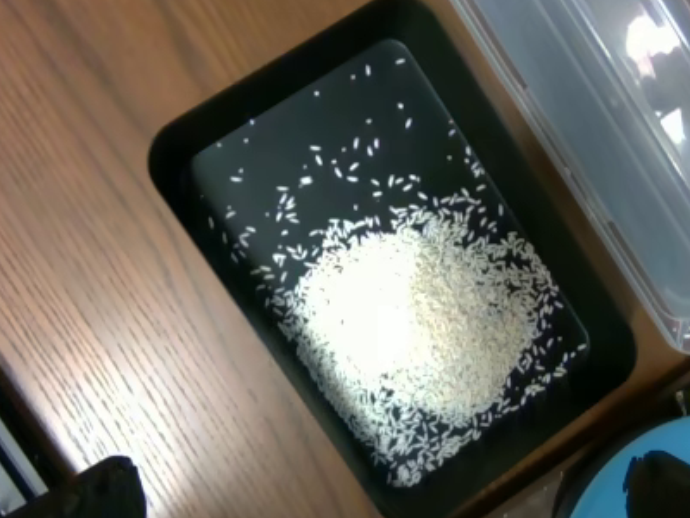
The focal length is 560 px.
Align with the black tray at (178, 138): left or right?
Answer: Left.
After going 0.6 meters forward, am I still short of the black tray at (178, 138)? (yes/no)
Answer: No.
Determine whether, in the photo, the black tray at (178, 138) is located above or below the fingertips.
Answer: Above.
